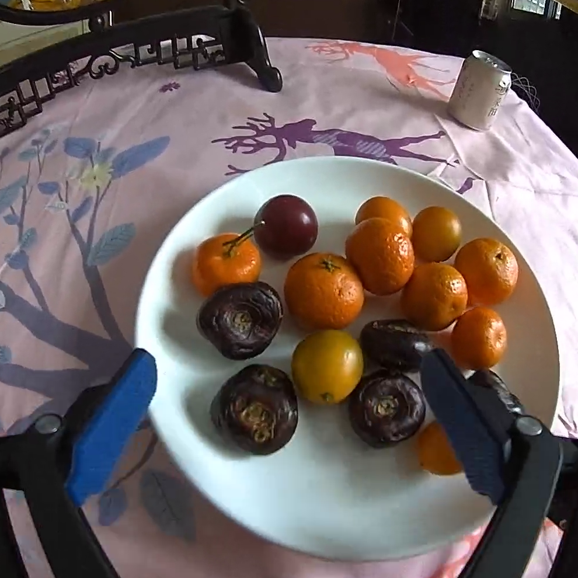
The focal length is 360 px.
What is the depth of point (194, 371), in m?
0.177
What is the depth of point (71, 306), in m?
0.206
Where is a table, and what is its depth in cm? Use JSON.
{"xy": [65, 244], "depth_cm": 23.5}
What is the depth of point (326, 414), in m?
0.176
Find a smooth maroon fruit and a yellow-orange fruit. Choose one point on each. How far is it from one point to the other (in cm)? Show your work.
Smooth maroon fruit: pixel (285, 225), depth ≈ 21.4 cm
Yellow-orange fruit: pixel (326, 365), depth ≈ 16.2 cm
Gap across the image ≈ 7.2 cm
Depth gap = 21.4 - 16.2 = 5.2 cm
Straight-line distance = √(gap across the image² + depth gap²) = √(7.2² + 5.2²) = 8.9 cm
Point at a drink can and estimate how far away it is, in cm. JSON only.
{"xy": [480, 90], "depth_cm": 34.4}
